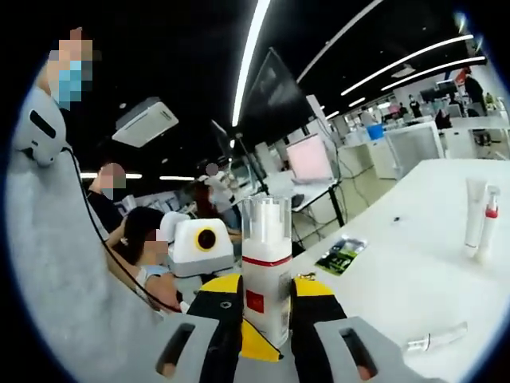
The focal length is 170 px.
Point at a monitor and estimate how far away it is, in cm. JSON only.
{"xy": [308, 159], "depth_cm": 83.1}
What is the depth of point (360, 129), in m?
2.640
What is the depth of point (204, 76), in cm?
196.9
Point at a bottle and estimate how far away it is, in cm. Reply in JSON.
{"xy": [266, 215], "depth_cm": 9.8}
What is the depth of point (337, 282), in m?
0.368
